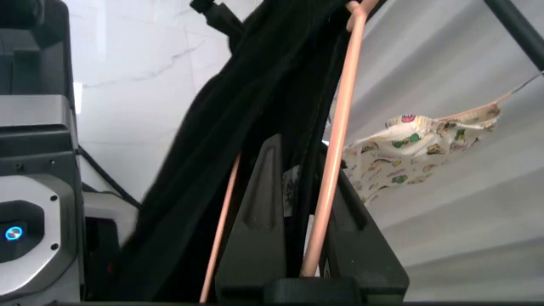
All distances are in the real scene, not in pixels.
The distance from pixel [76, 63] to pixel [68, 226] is 1.167 m.
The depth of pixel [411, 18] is 1.299 m.
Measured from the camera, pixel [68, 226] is 0.346 m away.
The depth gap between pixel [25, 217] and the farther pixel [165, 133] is 0.946 m.
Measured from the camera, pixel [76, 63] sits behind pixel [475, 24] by 0.162 m.
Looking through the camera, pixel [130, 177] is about 1.117 m away.
